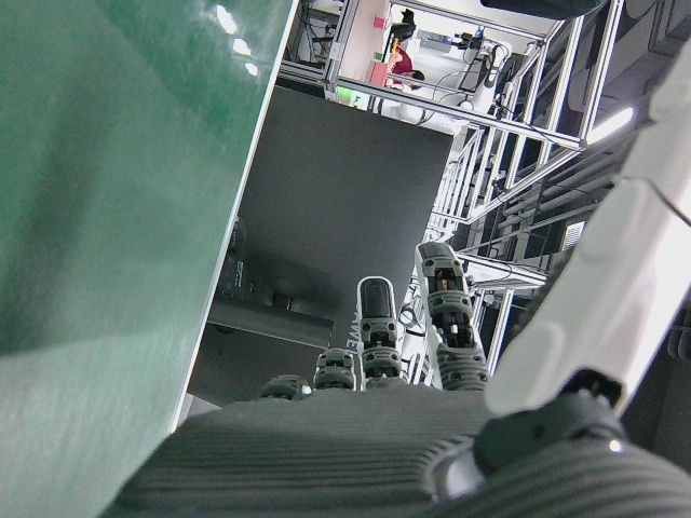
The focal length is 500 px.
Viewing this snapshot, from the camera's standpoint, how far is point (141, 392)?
0.615 ft

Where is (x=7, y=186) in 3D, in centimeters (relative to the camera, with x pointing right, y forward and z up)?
(-5.7, 8.4, 1.3)

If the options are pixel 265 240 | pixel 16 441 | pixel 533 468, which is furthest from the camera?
pixel 265 240

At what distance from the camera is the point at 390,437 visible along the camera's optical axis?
8.2 centimetres

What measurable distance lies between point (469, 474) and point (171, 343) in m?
0.163

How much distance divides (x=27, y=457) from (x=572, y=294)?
4.88 inches

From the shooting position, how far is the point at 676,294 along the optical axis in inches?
2.72

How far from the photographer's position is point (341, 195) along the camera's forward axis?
1.891ft

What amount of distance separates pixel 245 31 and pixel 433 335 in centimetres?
13.7

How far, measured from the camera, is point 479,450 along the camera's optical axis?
0.242 ft

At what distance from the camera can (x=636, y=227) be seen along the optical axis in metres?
0.068

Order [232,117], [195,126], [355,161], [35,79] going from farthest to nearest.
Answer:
[355,161]
[232,117]
[195,126]
[35,79]

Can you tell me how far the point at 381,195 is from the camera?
22.20 inches

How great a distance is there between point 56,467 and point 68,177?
83 millimetres

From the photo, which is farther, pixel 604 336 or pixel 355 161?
pixel 355 161

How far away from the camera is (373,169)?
0.555m

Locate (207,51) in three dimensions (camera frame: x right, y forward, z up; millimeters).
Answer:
(-43, 156, 66)

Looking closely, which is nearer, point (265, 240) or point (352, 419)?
point (352, 419)

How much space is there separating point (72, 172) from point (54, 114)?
0.56 inches

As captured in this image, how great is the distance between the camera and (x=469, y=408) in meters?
0.091

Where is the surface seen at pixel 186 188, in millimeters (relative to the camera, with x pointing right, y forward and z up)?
(-55, 171, 25)

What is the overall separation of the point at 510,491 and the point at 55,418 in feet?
0.372

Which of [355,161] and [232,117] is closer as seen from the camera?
[232,117]
